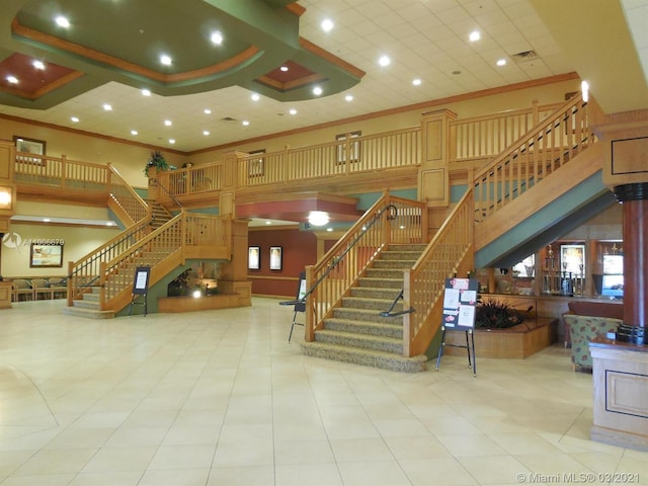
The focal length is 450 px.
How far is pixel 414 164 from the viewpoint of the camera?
932 cm

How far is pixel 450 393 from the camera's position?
4992mm

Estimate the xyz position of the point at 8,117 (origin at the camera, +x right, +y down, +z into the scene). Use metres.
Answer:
(-10.35, -4.11, 14.75)

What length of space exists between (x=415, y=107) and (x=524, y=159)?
6.73m

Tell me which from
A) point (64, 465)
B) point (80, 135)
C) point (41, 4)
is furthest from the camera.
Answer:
point (80, 135)

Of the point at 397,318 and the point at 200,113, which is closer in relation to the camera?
the point at 397,318

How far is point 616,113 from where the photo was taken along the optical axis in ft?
12.9

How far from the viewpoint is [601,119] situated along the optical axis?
13.2 feet

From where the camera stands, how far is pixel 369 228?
316 inches

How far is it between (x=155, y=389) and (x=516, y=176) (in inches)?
238

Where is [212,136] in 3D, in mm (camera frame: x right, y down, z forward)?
(-4296, -4101, 17250)

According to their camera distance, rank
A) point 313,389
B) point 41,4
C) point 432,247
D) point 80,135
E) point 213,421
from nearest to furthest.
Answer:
point 213,421 → point 313,389 → point 432,247 → point 41,4 → point 80,135

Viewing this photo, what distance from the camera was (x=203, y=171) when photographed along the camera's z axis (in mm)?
14172

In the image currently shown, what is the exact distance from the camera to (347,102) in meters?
13.3

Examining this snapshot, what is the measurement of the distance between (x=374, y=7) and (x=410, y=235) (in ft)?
14.5

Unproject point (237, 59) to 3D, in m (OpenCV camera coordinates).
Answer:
(-2.04, -4.34, 10.61)

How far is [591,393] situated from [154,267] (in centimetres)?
975

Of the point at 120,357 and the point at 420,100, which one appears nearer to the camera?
the point at 120,357

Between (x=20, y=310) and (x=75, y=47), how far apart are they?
7072 millimetres

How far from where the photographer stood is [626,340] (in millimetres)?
3939

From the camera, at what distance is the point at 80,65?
10.7 meters

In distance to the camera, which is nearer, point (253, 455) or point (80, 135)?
point (253, 455)

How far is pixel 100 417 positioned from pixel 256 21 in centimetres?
717
